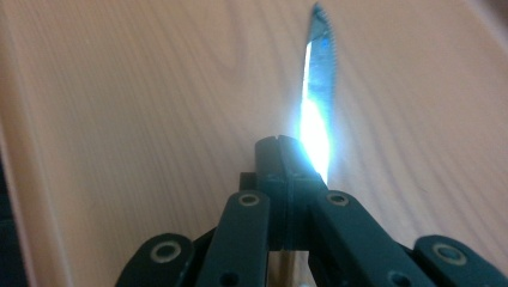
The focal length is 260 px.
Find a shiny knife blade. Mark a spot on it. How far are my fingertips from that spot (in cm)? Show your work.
Where the fingertips would meet: pixel (274, 158), depth ≈ 11.2 cm
Shiny knife blade: pixel (320, 69), depth ≈ 13.8 cm
Ahead = object depth - fingertip depth = 13.8 - 11.2 = 2.6 cm
Right of the fingertips ≈ 2.7 cm
Down from the fingertips ≈ -4.6 cm
Straight-line distance = √(ahead² + right² + down²) = √(2.6² + 2.7² + (-4.6)²) = 5.9 cm
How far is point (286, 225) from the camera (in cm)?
7.6
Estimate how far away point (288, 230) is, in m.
0.076
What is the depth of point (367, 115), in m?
0.132
